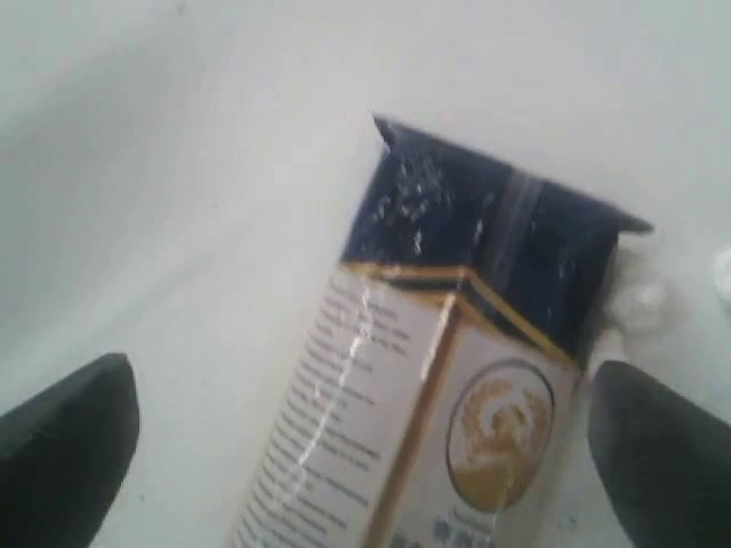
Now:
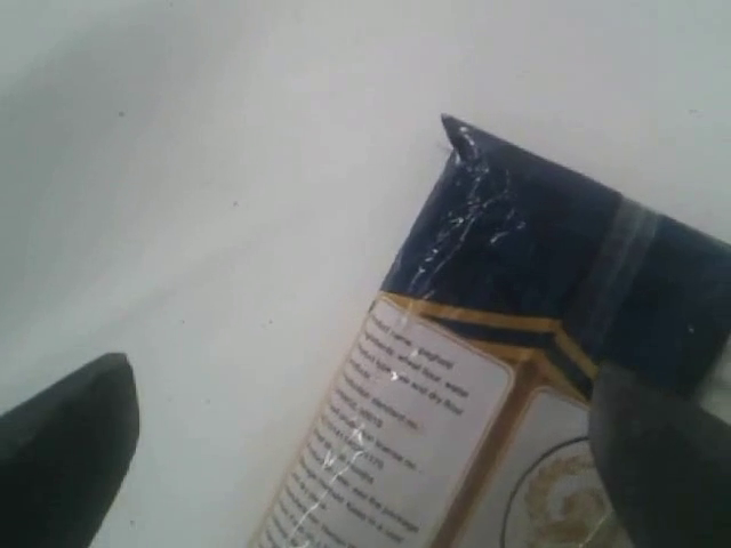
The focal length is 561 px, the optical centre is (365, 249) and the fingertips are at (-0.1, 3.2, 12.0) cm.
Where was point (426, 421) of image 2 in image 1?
[379, 364]
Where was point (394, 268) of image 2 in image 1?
[346, 242]
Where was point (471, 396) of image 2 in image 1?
[412, 338]
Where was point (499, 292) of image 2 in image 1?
[427, 250]
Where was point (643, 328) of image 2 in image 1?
[537, 268]
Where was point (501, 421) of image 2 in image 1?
[437, 357]
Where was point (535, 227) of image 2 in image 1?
[450, 197]
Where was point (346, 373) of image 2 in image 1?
[313, 336]
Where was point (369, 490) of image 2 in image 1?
[337, 428]
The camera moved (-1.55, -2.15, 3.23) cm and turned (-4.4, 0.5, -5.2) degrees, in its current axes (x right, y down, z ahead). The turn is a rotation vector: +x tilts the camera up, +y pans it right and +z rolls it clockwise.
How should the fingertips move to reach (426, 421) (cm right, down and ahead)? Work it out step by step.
Same point in image 1: (379, 364)
Lens distortion: small
Corrected for the turn = (379, 364) rotated by (4.4, -0.5, 5.2) degrees = (366, 320)
Shift in y = 320 - 421 = -101 px
Pixels from centre = 320 - 249 = 71 px
Depth = (focal length * move down - pixels from centre * move ahead) / shift = (561 * (-2.15) - 71 * 3.23) / (-101) = (-1206.15 - 229.33) / (-101) = -1435.48 / (-101) = 14.2 cm
Right of the camera = (x - centre x) * depth / focal length = (426 - 365) * 14.2 / 561 = 1.5 cm
Down from the camera = (y - centre y) * depth / focal length = (421 - 249) * 14.2 / 561 = 4.4 cm
Offset = (right, down, depth) - fingertips = (1.5, 4.4, 14.2) - (-0.1, 3.2, 12.0) = (1.6, 1.2, 2.2) cm
Between the fingers? no
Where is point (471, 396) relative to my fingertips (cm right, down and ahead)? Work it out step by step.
Same point in image 1: (412, 338)
Lens distortion: small
Corrected for the turn = (412, 338) rotated by (4.4, -0.5, 5.2) degrees = (400, 298)
Shift in y = 298 - 396 = -98 px
Pixels from centre = 298 - 249 = 49 px
Depth = (focal length * move down - pixels from centre * move ahead) / shift = (561 * (-2.15) - 49 * 3.23) / (-98) = (-1206.15 - 158.27) / (-98) = -1364.42 / (-98) = 13.9 cm
Right of the camera = (x - centre x) * depth / focal length = (471 - 365) * 13.9 / 561 = 2.6 cm
Down from the camera = (y - centre y) * depth / focal length = (396 - 249) * 13.9 / 561 = 3.6 cm
Offset = (right, down, depth) - fingertips = (2.6, 3.6, 13.9) - (-0.1, 3.2, 12.0) = (2.7, 0.4, 1.9) cm
Between the fingers? no
